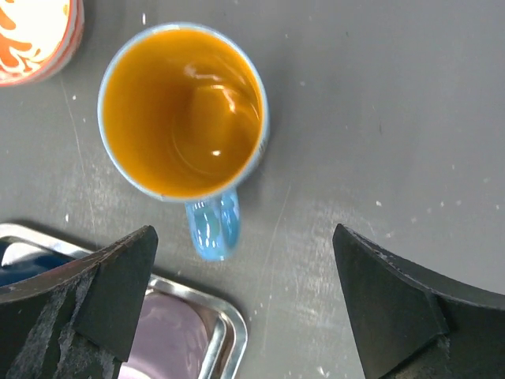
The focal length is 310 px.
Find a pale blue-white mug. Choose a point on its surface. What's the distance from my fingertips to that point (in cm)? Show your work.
Where the fingertips would meet: at (244, 234), depth ≈ 14.9 cm
Pale blue-white mug: at (213, 211), depth ≈ 16.7 cm
Ahead = object depth - fingertip depth = 16.7 - 14.9 = 1.8 cm
Right of the fingertips ≈ -1.7 cm
Down from the fingertips ≈ -1.0 cm
Distance = √(ahead² + right² + down²) = √(1.8² + (-1.7)² + (-1.0)²) = 2.7 cm
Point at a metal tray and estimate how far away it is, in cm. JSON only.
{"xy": [226, 329], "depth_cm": 28.1}
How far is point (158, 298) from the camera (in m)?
0.27
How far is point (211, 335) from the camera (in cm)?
28.4
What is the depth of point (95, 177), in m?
0.27
